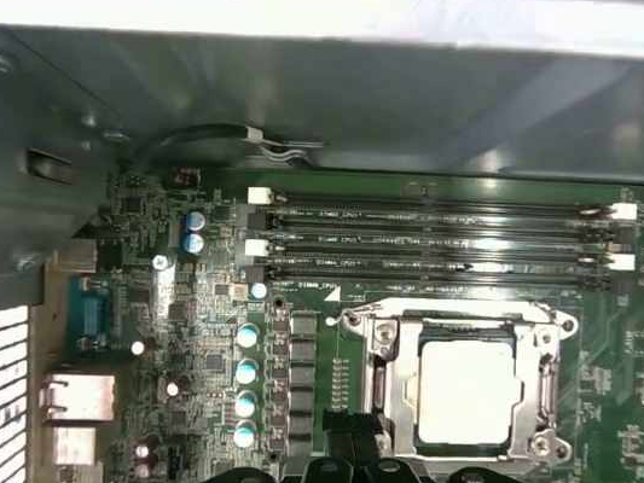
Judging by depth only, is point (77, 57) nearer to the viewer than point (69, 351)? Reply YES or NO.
YES
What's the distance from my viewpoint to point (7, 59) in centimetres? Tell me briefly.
9.2cm or so.
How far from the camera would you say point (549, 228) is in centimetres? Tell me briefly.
Around 20.9cm.
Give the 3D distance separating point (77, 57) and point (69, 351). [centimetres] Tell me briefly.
~13.4cm
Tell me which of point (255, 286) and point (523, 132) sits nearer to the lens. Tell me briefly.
That would be point (523, 132).
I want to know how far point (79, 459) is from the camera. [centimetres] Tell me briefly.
Depth: 17.4cm.
